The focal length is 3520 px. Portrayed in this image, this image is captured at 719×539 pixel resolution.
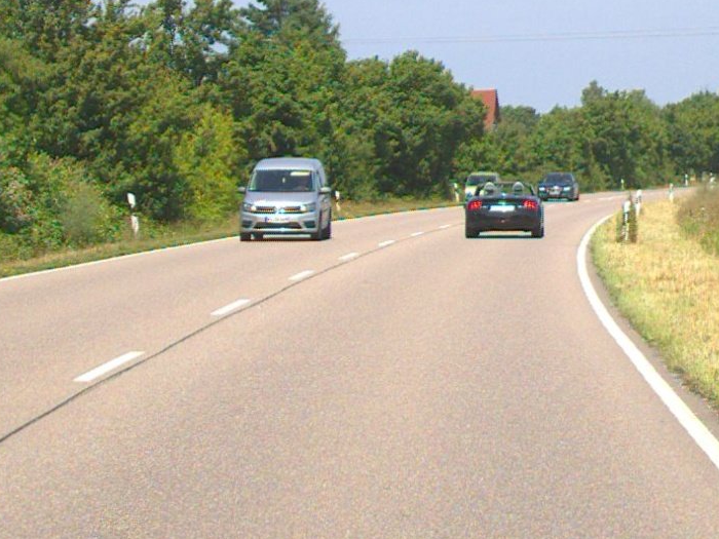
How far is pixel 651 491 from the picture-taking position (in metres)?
16.3

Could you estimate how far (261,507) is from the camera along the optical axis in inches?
607

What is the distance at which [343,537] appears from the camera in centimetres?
1430

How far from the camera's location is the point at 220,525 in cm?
1469

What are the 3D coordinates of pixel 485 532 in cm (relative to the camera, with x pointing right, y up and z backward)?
(52, -108, -1454)

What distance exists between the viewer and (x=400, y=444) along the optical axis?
18766 millimetres

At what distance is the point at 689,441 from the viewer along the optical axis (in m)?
19.2

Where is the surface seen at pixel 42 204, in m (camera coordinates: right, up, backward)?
(-6.04, 1.23, -67.26)

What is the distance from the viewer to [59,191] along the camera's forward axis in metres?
68.7

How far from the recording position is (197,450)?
60.3 ft

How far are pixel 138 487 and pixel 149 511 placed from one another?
116 cm

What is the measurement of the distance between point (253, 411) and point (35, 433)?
7.56 ft

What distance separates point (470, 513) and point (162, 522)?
1.41 metres

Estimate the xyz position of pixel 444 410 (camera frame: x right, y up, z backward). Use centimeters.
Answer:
(51, -85, -2130)

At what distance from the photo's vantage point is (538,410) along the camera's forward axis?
2145cm

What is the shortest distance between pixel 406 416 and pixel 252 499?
524cm
